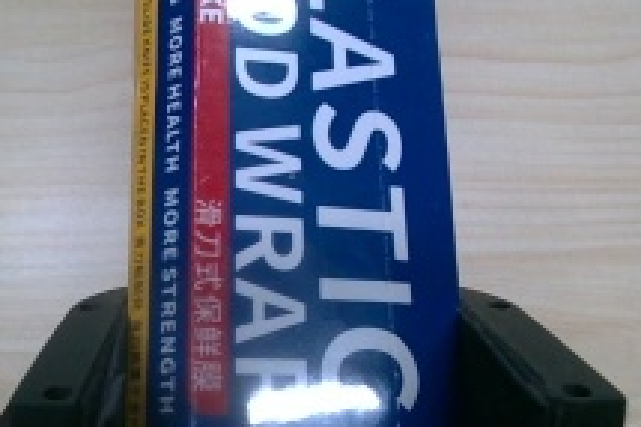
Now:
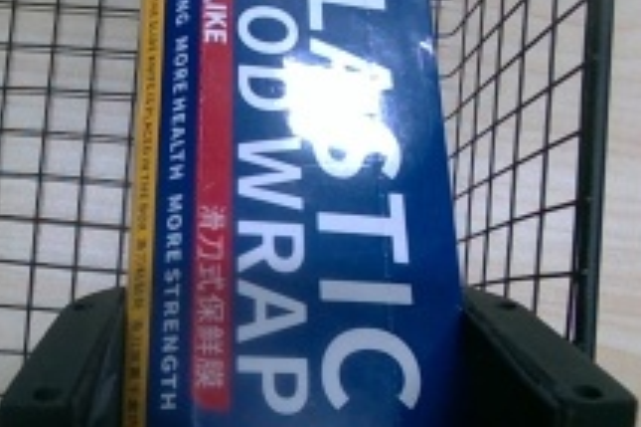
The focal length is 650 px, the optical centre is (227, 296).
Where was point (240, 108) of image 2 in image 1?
moved
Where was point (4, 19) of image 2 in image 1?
out of view
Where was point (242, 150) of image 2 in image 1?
moved
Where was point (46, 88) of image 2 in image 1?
out of view
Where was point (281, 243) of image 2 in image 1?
moved
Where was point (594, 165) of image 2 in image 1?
out of view
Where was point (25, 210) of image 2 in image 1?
out of view
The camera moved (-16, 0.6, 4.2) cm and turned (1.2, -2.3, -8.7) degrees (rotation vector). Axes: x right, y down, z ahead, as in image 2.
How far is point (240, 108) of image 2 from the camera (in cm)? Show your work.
In image 1: it moved, so can't triangulate
Depth by eye ≈ 9.1 cm
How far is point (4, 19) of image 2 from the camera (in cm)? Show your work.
In image 1: out of view, so can't triangulate
Depth by eye ≈ 19.2 cm
